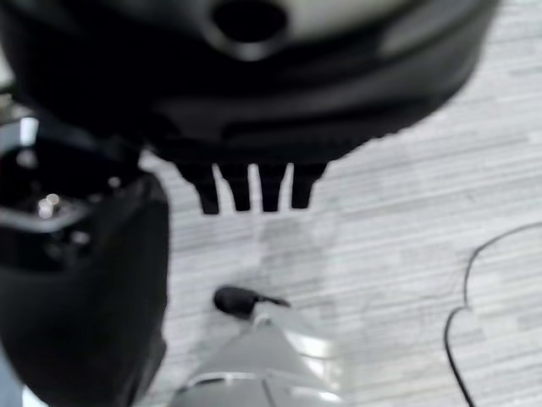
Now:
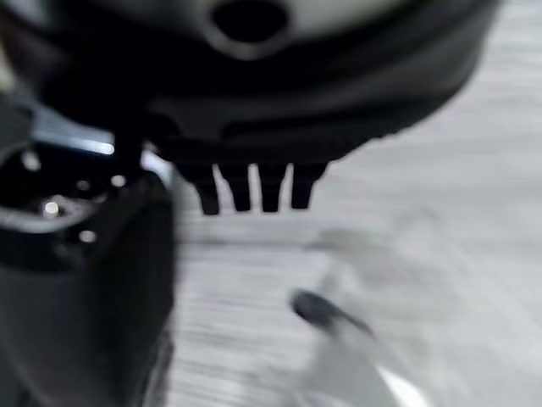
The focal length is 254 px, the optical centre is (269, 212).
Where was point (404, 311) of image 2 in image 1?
[316, 282]
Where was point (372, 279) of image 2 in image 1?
[284, 262]
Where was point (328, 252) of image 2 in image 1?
[240, 248]
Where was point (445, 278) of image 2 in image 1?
[339, 243]
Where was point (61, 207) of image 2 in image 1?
moved
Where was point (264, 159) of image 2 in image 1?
on the gripper
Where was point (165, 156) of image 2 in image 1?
on the gripper
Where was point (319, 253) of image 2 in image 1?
[232, 251]
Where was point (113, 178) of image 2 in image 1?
moved
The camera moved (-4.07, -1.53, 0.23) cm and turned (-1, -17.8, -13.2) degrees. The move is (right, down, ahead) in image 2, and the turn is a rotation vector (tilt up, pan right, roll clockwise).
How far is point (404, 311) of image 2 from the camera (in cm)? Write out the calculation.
In image 1: (316, 282)
Lens distortion: small
Corrected for the turn = (316, 282) rotated by (1, 17.8, 13.2) degrees = (385, 304)
Shift in x = 385 − 404 = -19 px
Pixels from centre = 385 − 269 = 116 px
Depth = (focal length × move right − pixels from centre × move ahead) / shift = (254 × (-4.07) − 116 × 0.23) / (-19) = (-1033.78 − 26.68) / (-19) = -1060.46 / (-19) = 55.8 cm
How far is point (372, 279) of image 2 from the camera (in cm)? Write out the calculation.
In image 1: (284, 262)
Lens distortion: small
Corrected for the turn = (284, 262) rotated by (1, 17.8, 13.2) degrees = (354, 272)
Shift in x = 354 − 372 = -18 px
Pixels from centre = 354 − 269 = 85 px
Depth = (focal length × move right − pixels from centre × move ahead) / shift = (254 × (-4.07) − 85 × 0.23) / (-18) = (-1033.78 − 19.55) / (-18) = -1053.33 / (-18) = 58.5 cm
